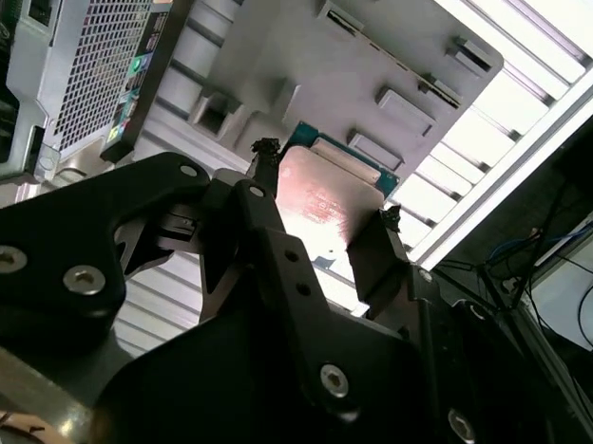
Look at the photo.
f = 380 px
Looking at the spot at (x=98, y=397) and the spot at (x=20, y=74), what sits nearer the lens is the spot at (x=98, y=397).
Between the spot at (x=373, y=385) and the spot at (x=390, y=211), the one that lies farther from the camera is the spot at (x=390, y=211).
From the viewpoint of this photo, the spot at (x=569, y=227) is 125.9 centimetres away.
